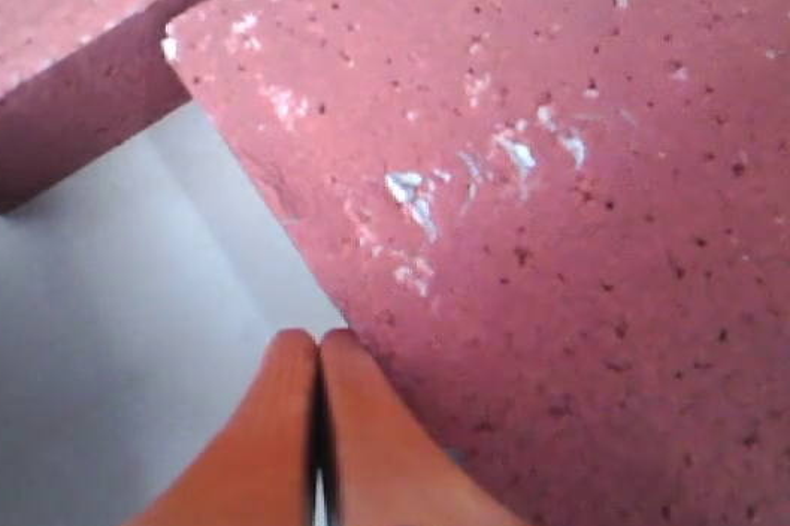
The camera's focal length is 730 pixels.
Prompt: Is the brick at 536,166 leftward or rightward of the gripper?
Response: Right

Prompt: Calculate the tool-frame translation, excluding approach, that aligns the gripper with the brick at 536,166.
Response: Right by 1.3 in / up by 1.4 in

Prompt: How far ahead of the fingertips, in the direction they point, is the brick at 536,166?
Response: 0.2 in

